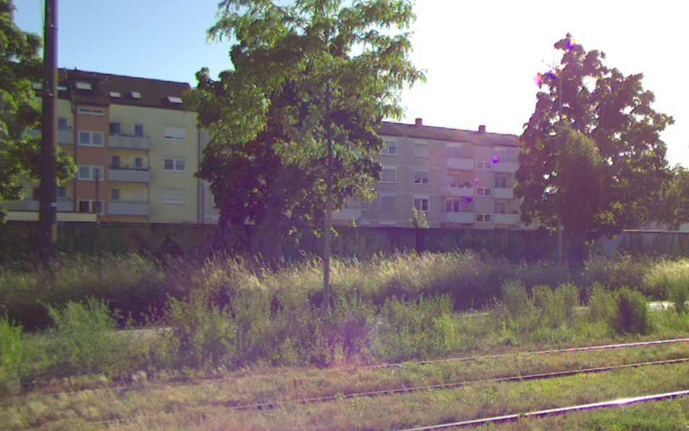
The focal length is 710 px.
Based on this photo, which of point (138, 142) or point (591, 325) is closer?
point (591, 325)

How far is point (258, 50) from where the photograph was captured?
9.81 metres

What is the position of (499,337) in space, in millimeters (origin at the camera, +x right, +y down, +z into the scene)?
(2379, 1789, 10661)

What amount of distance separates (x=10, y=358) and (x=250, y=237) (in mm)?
20794

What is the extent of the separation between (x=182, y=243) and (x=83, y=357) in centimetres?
2028

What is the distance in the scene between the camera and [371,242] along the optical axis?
3175 centimetres

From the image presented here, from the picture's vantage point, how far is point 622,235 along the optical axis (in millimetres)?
37639

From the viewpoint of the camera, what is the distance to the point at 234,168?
23.4 meters

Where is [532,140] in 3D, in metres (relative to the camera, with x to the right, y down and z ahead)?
(8.84, -3.40, 32.71)

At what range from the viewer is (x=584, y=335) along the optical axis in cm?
1086

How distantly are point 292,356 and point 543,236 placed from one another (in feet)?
93.1

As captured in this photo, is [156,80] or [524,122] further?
[156,80]

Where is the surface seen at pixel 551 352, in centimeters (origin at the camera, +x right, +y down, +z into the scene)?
(271, 172, 900)

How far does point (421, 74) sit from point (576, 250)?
15161 millimetres

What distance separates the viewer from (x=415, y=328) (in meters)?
10.7

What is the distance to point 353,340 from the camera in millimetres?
10279

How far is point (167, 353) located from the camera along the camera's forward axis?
917 cm

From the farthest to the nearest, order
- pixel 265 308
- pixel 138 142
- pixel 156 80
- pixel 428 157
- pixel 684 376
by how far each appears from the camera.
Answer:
pixel 428 157 > pixel 156 80 > pixel 138 142 > pixel 265 308 > pixel 684 376

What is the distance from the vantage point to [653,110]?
1209 inches

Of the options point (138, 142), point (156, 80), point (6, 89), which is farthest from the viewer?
point (156, 80)

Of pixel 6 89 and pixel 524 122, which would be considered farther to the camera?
pixel 524 122

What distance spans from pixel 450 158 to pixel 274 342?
226 ft

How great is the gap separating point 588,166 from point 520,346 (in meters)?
15.0
